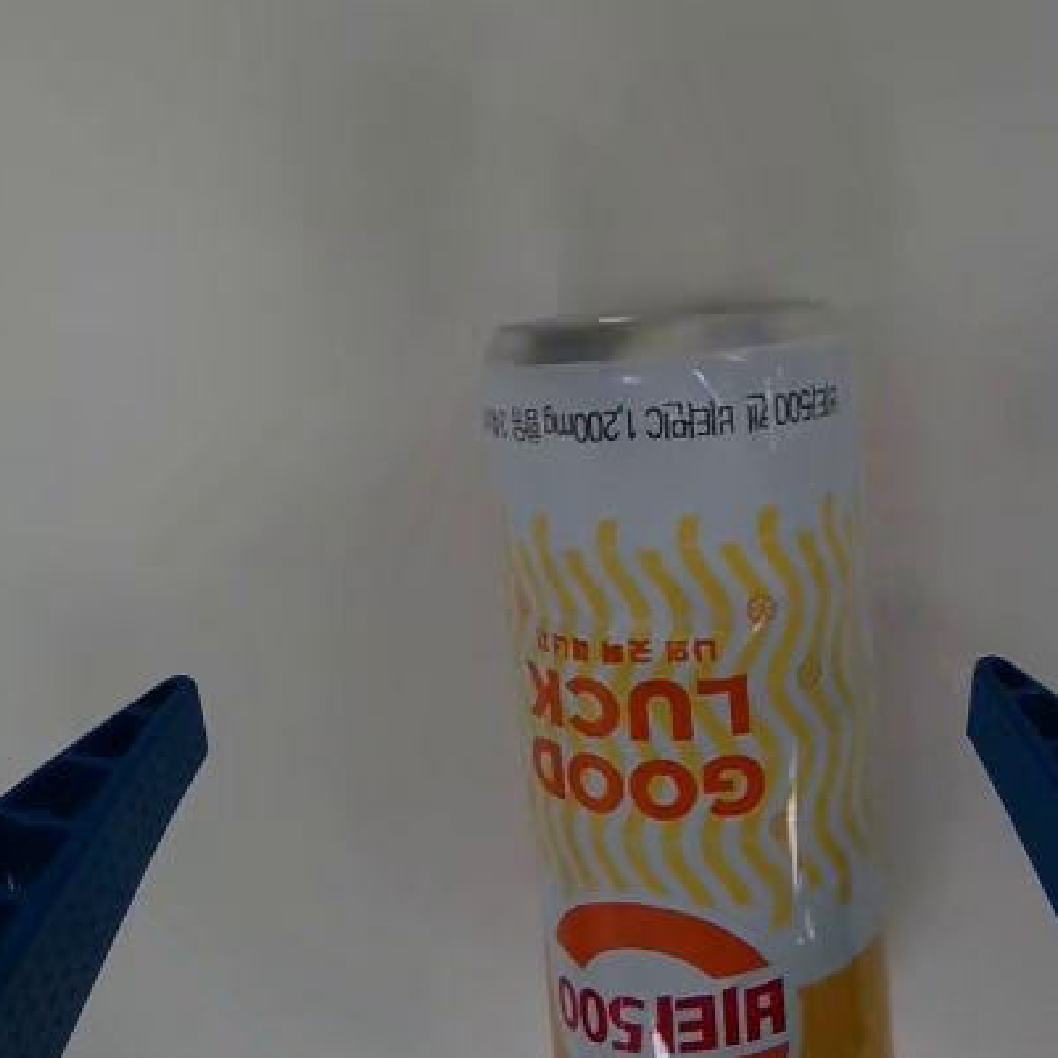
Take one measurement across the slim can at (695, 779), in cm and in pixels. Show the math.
Physical size: about 4.6 cm
Opposite edges: (532, 791), (869, 768)
Size in pixels = sqrt((869 - 532)^2 + (791 - 768)^2) = 338 px
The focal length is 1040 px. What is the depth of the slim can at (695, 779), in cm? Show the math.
Depth = focal length * physical size / size in pixels = 1040 * 4.6 / 338 = 14.2 cm
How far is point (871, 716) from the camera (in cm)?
14.5
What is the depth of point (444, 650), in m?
0.187
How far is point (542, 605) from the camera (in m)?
0.136
